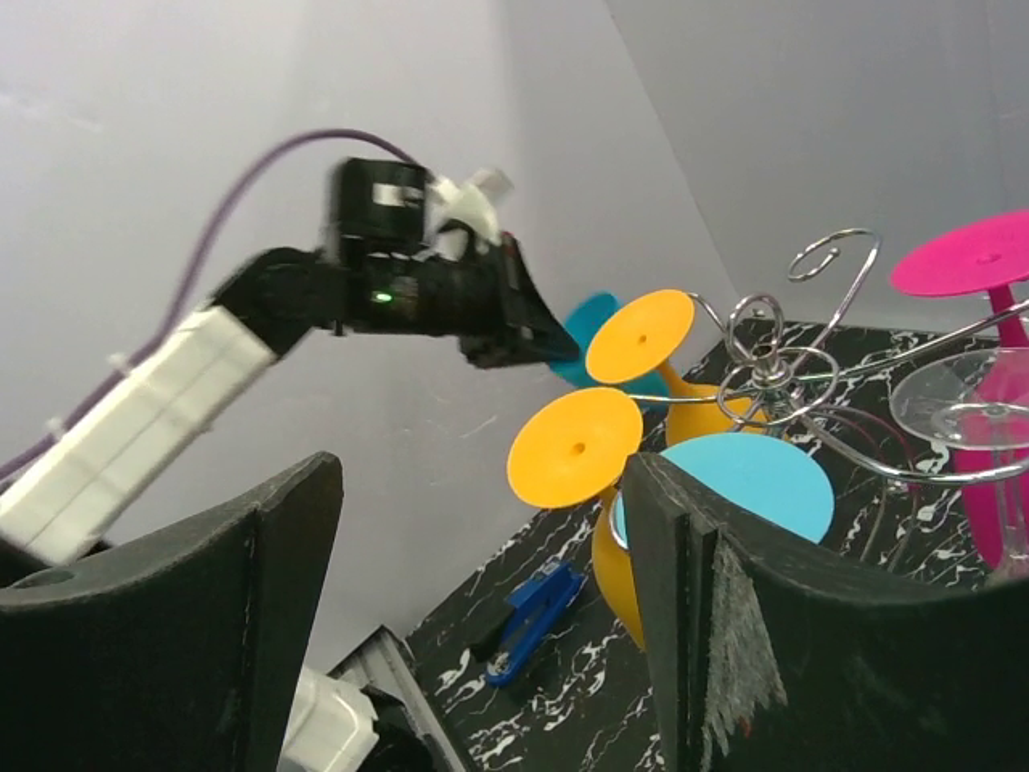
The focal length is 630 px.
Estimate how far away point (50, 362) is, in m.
0.637
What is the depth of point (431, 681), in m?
0.729
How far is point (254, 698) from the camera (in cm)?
9.6
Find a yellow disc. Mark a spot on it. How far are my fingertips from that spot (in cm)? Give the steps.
Where the fingertips would meet: pixel (481, 463), depth ≈ 14.9 cm
Yellow disc: pixel (573, 449), depth ≈ 32.2 cm
Forward = object depth - fingertip depth = 32.2 - 14.9 = 17.3 cm
Right of the fingertips ≈ 3.7 cm
Down from the fingertips ≈ 1.2 cm
Distance = sqrt(forward^2 + right^2 + down^2) = sqrt(17.3^2 + 3.7^2 + 1.2^2) = 17.7 cm
